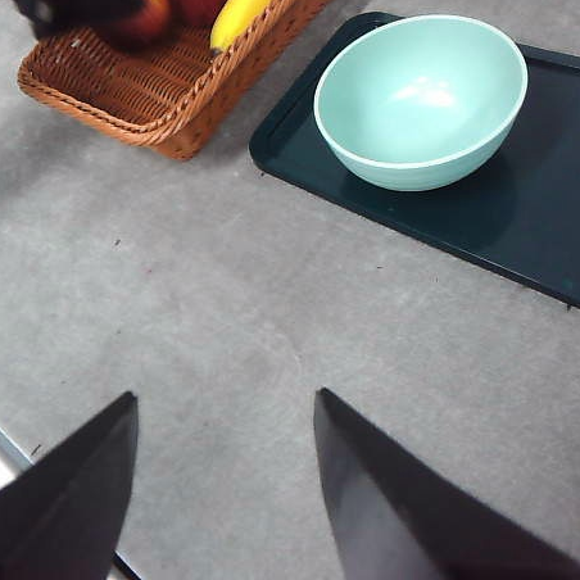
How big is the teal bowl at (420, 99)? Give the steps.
Real span ≈ 11.9 cm
Edges: (338, 156), (511, 41)
Apparent span = √((511 - 338)² + (156 - 41)²) = 208 px
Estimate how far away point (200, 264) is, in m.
0.408
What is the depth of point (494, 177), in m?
0.363
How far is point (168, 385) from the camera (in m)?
0.368
